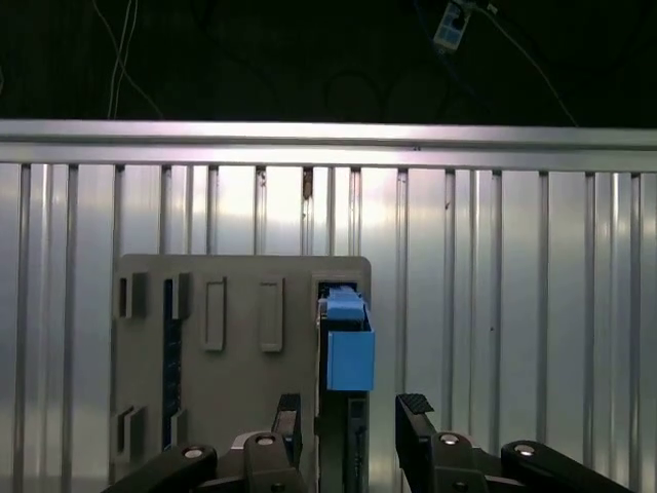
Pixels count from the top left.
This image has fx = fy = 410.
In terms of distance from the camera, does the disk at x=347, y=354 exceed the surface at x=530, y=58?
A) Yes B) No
B
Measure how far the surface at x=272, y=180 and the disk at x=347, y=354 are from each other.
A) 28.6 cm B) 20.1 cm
B
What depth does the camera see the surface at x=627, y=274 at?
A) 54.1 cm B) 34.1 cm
B
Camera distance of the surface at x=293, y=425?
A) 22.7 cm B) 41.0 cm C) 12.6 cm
C
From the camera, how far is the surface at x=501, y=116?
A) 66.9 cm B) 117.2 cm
B
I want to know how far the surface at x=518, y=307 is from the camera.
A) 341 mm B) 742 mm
A
